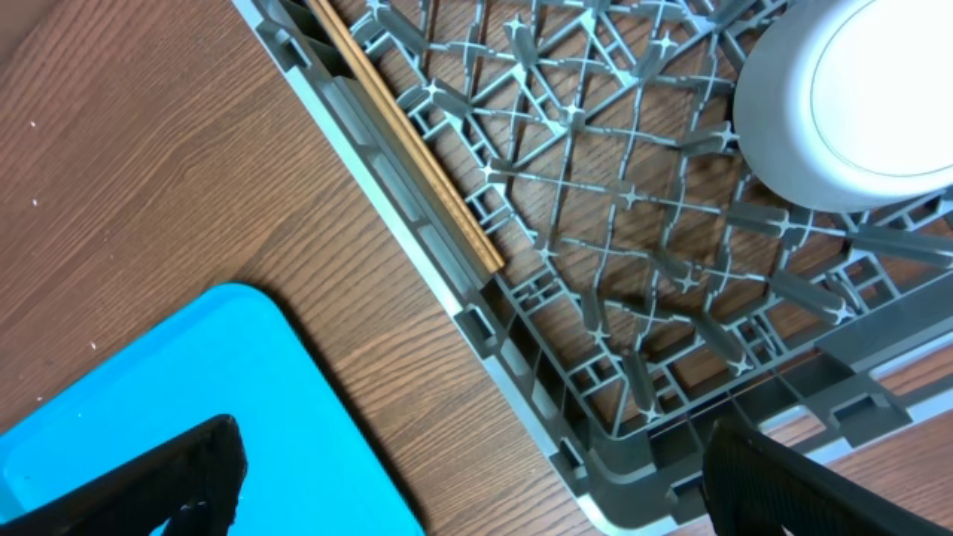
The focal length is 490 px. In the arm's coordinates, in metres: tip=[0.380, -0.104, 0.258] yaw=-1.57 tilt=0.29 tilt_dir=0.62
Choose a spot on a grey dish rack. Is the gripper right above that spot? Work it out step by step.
Grey dish rack: pixel (445, 283)
Where the gripper would land: (537, 246)
Error right in the image: about -0.044 m
Error up in the image: about -0.007 m
Image right, in the arm's axes = (cos(yaw), sin(yaw)) = (cos(-1.57), sin(-1.57)) = (0.001, -1.000)
Image up, in the arm's axes = (-sin(yaw), cos(yaw)) = (1.000, 0.001)
Move = error right * image right + error up * image up = -0.044 * (0.001, -1.000) + (-0.007) * (1.000, 0.001) = (-0.007, 0.044) m
Target = tip + move = (0.380, -0.104) + (-0.007, 0.044) = (0.373, -0.060) m
Length of the move = sqrt((-0.007)^2 + 0.044^2) = 0.045 m
Lined up (within 0.02 m)? 0.045 >= 0.02, so no
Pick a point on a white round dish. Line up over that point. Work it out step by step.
White round dish: pixel (849, 103)
Where the gripper would land: (537, 246)
Error right in the image: about 0.139 m
Error up in the image: about 0.083 m
Image right, in the arm's axes = (cos(yaw), sin(yaw)) = (cos(-1.57), sin(-1.57)) = (0.001, -1.000)
Image up, in the arm's axes = (-sin(yaw), cos(yaw)) = (1.000, 0.001)
Move = error right * image right + error up * image up = 0.139 * (0.001, -1.000) + 0.083 * (1.000, 0.001) = (0.083, -0.139) m
Target = tip + move = (0.380, -0.104) + (0.083, -0.139) = (0.463, -0.243) m
Length of the move = sqrt(0.083^2 + (-0.139)^2) = 0.162 m
Lined up already (within 0.02 m)? 0.162 >= 0.02, so no
